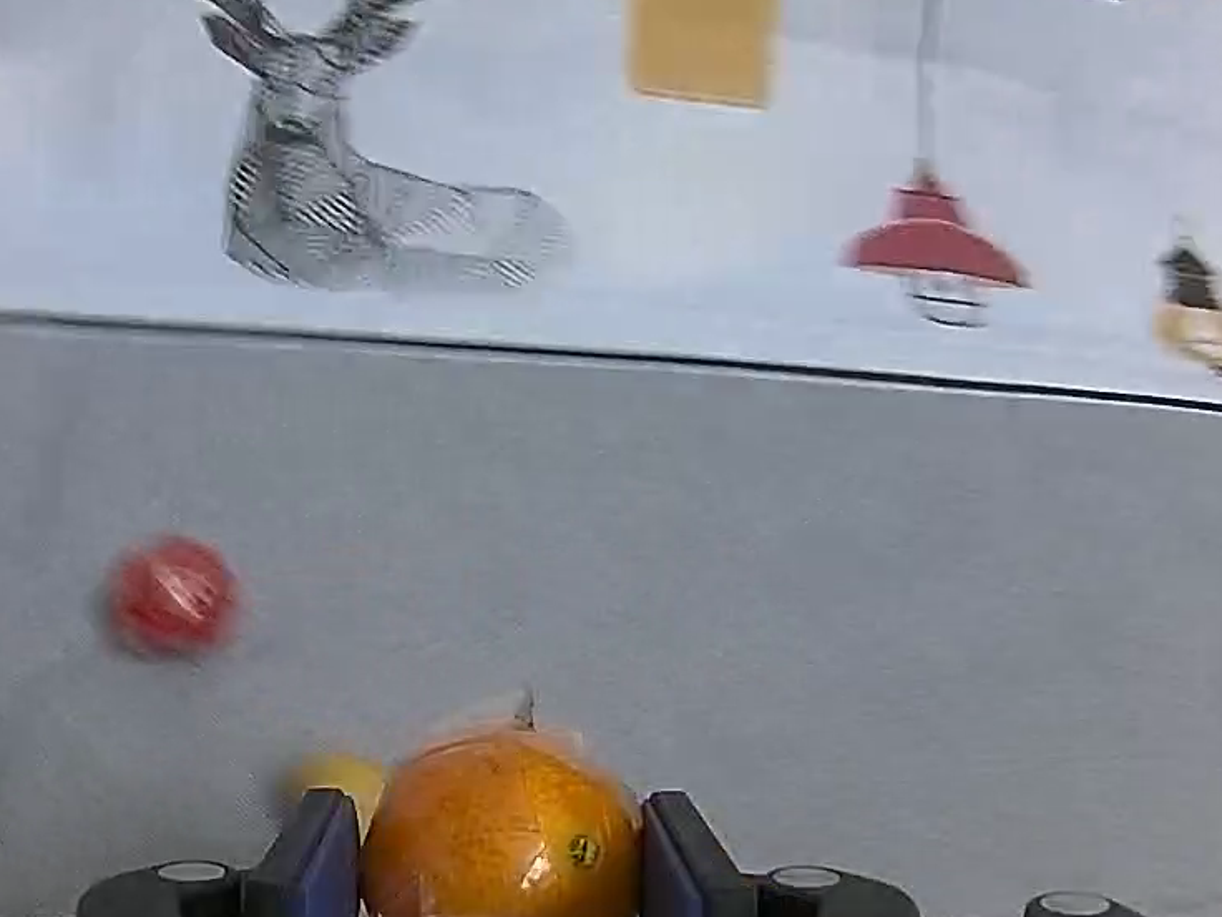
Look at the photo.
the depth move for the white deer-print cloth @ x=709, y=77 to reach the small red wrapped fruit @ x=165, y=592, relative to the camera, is closer
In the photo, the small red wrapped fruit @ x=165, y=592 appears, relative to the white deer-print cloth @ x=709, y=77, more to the left.
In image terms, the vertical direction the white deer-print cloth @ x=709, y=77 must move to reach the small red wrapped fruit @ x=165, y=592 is down.
